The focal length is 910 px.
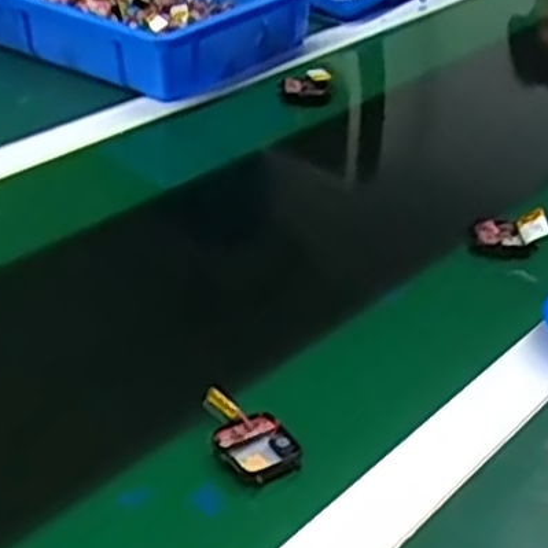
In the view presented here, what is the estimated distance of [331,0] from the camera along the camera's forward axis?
1.052 m

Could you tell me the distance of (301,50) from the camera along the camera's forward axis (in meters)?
0.965

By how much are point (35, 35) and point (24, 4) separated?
0.027 meters

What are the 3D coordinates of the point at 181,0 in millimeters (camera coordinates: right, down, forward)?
(-97, -290, 1024)

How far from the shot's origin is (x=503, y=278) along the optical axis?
2.065ft

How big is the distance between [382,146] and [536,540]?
7.779 ft

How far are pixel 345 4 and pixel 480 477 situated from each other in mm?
718

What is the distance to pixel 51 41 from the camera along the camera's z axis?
89.2 centimetres

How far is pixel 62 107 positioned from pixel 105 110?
42 mm

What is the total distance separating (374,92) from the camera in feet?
8.456

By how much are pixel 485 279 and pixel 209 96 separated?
1.114ft

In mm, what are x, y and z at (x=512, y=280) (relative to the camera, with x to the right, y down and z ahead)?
(165, 5, 623)

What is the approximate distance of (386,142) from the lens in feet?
8.928

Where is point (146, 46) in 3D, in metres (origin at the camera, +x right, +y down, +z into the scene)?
(-0.109, -0.194, 0.819)

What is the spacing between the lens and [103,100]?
87.1 centimetres

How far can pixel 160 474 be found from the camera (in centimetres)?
47.8

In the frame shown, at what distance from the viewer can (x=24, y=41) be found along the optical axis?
3.003ft
